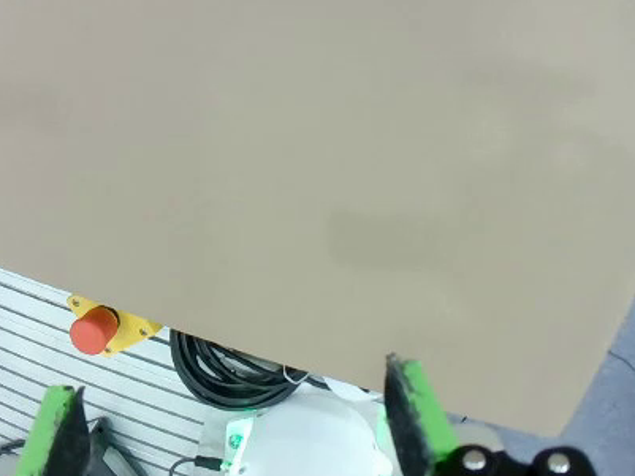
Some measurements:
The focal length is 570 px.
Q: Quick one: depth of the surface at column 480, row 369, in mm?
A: About 412 mm
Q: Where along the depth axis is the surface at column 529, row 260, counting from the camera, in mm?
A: About 382 mm
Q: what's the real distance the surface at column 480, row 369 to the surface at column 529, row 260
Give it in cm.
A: About 9.1 cm
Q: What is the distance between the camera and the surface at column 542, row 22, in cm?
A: About 33.1 cm
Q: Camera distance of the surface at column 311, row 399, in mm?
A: About 559 mm
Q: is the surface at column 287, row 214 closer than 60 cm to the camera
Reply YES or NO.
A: YES
